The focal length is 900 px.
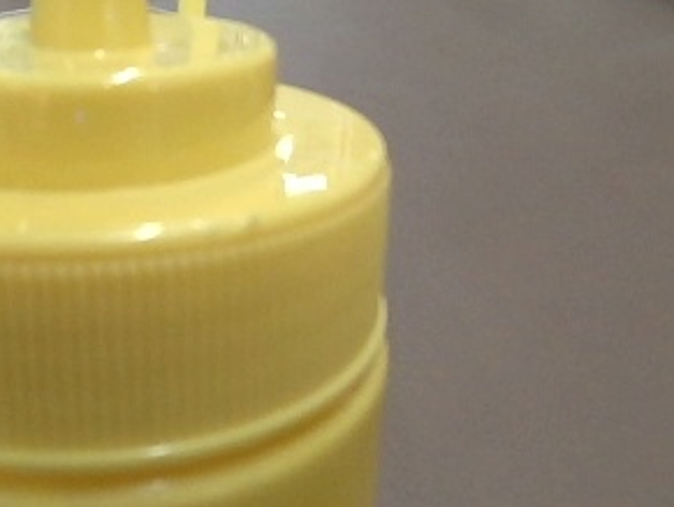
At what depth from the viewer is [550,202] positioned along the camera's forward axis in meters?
0.45

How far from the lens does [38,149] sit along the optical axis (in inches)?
2.82

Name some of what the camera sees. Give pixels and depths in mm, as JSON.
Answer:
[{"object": "bottle", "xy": [84, 403], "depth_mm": 72}]

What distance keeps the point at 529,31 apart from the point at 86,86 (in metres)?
0.67

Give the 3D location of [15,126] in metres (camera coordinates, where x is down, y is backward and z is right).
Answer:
(-0.011, -0.071, -0.027)

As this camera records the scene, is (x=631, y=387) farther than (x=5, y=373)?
Yes

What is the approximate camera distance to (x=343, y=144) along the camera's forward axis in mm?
88

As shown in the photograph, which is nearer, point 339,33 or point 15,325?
point 15,325

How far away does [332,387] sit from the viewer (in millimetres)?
85

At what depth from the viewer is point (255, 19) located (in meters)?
0.72

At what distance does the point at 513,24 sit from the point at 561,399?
456mm

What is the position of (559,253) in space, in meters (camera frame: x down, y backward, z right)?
(-0.001, -0.409, 0.095)

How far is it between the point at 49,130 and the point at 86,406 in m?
0.02

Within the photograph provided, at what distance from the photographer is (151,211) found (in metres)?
0.07

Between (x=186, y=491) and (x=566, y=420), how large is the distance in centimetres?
25.4

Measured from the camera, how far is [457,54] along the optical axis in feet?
2.13

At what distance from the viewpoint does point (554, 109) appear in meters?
0.56
